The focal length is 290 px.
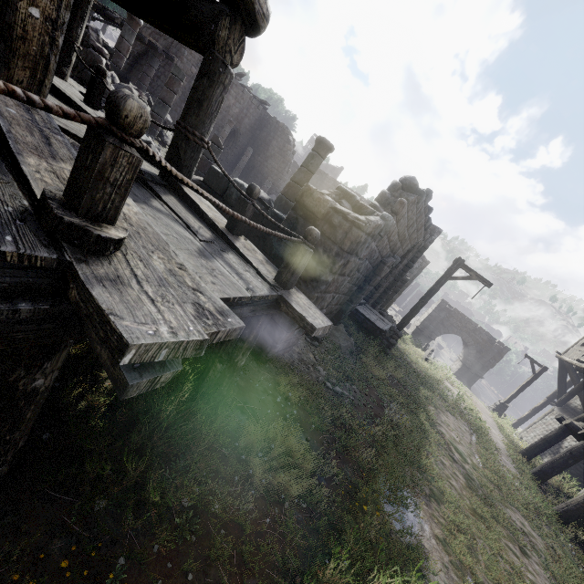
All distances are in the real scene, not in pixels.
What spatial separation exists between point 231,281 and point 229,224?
1422 mm

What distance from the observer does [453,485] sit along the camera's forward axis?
598 centimetres

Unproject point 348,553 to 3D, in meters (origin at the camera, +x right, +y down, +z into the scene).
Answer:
(0.61, 2.86, 3.19)

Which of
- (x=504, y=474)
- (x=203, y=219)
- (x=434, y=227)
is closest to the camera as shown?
(x=203, y=219)

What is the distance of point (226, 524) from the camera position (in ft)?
9.25

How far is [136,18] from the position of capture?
11570 millimetres

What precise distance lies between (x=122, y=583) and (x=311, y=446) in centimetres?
289

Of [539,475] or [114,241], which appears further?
[539,475]

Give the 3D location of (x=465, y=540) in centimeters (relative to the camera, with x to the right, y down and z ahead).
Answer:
(268, 383, 450)

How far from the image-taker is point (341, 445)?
5.02m

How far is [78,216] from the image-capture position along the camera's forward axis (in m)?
1.52

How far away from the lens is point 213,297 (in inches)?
94.0

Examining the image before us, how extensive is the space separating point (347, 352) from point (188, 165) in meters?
7.12

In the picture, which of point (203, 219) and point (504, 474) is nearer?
point (203, 219)

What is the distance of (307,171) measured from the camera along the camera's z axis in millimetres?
8633

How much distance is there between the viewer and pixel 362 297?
1107cm

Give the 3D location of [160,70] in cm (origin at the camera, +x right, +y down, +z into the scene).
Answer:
(-896, -1504, 1984)

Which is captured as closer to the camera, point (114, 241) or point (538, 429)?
point (114, 241)

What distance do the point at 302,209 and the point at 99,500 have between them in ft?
15.2

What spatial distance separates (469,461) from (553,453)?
14087 millimetres

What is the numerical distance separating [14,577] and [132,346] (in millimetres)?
1869

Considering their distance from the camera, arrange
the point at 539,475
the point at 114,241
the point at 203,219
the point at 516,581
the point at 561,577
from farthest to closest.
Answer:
the point at 539,475 > the point at 561,577 > the point at 516,581 > the point at 203,219 > the point at 114,241

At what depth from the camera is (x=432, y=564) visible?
12.4 ft
